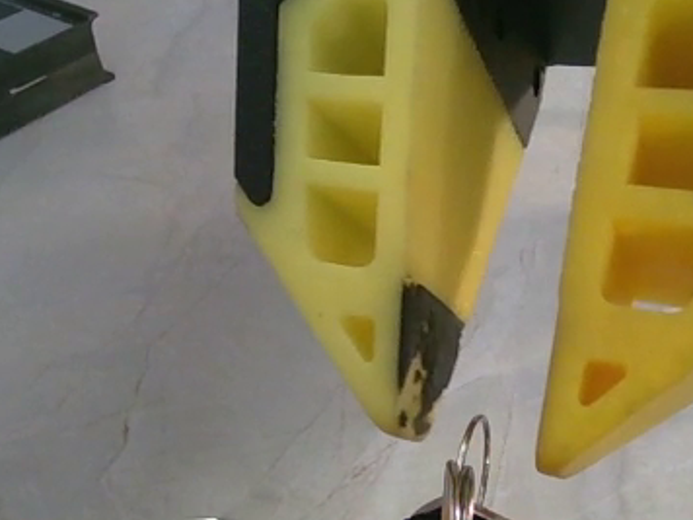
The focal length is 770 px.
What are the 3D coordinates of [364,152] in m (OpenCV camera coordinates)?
(0.003, -0.014, 0.105)

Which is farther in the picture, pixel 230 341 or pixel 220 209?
pixel 220 209

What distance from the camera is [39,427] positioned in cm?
30.5

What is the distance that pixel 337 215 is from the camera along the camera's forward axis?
0.104 metres

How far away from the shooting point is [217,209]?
0.406m

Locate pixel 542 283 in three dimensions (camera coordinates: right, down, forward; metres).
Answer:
(0.092, 0.011, 0.354)

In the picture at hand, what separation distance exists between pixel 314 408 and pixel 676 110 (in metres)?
0.244

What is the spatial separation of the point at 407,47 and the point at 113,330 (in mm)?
278

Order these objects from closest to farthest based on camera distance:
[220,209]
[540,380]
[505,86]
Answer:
[505,86] → [540,380] → [220,209]

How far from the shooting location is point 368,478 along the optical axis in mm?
279

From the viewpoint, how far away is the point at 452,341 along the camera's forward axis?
11.1 cm

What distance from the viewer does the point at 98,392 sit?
31.8 cm

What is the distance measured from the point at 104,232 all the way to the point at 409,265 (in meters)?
0.325

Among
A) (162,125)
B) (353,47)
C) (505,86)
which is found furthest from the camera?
(162,125)

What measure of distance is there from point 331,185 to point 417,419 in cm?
3.3

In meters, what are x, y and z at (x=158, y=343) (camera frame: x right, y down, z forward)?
(-0.079, 0.036, 0.336)

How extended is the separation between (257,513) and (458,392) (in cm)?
9.2

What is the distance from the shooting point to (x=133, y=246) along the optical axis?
1.266ft

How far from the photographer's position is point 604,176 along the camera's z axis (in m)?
0.082

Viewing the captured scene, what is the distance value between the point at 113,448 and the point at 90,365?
0.047 meters

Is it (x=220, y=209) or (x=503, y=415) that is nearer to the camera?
(x=503, y=415)

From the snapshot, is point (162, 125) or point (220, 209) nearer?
point (220, 209)

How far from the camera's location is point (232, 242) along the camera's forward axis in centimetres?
38.6
